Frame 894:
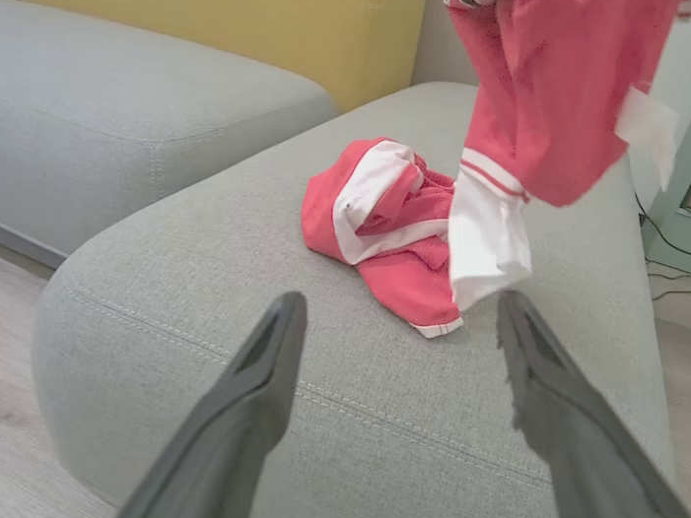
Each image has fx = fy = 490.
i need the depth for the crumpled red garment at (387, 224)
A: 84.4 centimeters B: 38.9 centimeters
B

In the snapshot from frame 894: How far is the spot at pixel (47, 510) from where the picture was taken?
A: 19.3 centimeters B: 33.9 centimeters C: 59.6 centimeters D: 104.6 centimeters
C

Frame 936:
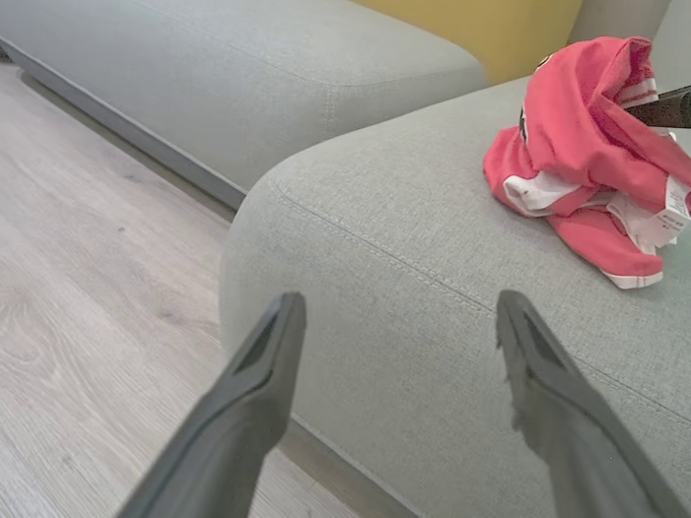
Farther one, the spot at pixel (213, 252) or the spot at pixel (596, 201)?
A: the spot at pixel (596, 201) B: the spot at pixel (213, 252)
B

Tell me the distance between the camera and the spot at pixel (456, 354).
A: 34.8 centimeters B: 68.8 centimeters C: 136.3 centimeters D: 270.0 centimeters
A

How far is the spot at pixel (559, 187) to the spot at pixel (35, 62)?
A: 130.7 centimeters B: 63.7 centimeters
A

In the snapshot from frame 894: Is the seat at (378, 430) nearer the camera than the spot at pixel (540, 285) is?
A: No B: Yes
B

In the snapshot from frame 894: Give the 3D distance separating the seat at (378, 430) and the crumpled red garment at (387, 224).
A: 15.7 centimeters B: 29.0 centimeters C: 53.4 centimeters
A

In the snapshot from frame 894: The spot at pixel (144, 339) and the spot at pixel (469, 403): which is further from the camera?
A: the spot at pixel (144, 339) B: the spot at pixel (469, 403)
A

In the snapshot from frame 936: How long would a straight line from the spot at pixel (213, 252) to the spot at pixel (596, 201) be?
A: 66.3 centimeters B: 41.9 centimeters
A

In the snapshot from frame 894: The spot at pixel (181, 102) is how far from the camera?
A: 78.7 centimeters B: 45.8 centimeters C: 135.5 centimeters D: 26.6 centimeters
A

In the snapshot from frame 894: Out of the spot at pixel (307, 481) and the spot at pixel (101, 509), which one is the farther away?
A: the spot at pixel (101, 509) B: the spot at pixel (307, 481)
A

